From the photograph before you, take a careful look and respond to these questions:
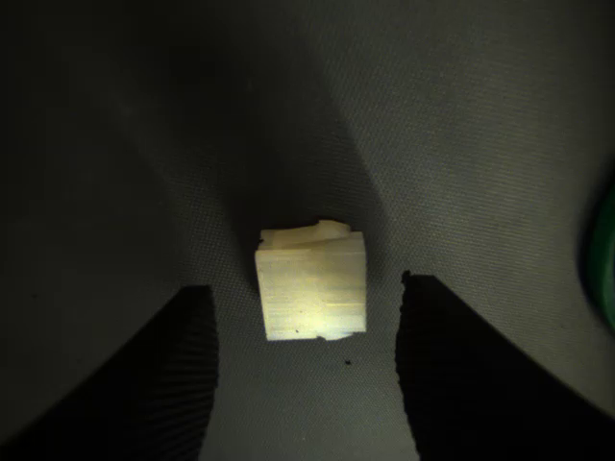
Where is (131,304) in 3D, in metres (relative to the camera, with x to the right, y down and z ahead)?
(-0.042, 0.018, 0.140)

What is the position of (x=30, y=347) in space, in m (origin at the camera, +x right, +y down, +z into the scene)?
(-0.068, 0.029, 0.145)

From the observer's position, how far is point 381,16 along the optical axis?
0.11 meters

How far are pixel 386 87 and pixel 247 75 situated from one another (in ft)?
0.09

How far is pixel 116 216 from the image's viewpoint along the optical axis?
12.9 cm

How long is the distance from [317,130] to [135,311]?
6.3 cm

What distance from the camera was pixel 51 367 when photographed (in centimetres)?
14.8

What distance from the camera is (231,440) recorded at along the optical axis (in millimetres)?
159

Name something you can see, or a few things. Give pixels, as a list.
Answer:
- white terminal (312, 282)

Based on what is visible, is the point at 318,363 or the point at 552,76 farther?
the point at 318,363

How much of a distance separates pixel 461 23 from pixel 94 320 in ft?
0.35

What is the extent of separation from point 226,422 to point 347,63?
0.325ft

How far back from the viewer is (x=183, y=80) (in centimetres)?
11.6

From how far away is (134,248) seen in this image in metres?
0.13

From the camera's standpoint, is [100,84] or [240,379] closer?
[100,84]

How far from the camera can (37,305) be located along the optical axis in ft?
0.46

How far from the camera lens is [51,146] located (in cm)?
12.2
